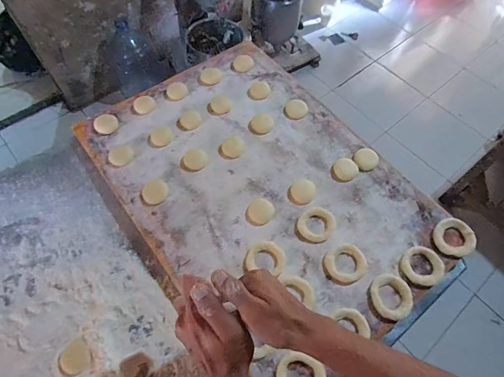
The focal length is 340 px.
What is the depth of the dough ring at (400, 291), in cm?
48.6
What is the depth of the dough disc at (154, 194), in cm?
56.4
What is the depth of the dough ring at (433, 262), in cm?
50.8
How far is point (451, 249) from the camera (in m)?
0.521
